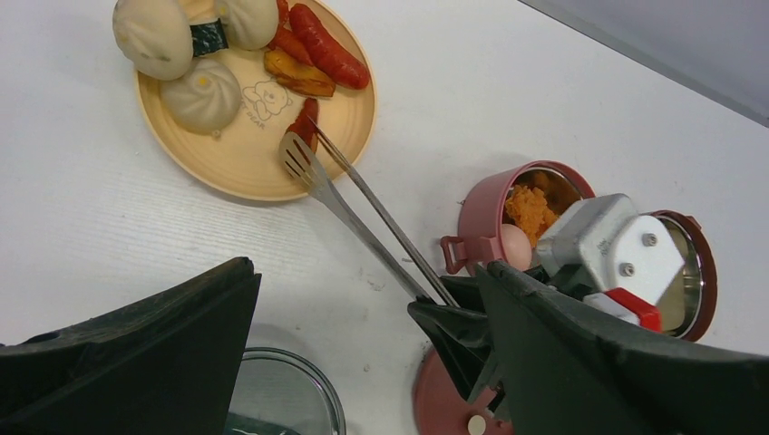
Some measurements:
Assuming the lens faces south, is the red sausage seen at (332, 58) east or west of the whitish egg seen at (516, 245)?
East.
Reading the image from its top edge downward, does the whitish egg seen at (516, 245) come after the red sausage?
Yes.
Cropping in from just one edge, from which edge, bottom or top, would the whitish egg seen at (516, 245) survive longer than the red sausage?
Top.
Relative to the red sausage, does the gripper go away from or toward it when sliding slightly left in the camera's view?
Toward.
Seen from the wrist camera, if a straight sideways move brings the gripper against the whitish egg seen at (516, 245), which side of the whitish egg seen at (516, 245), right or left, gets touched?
Left.
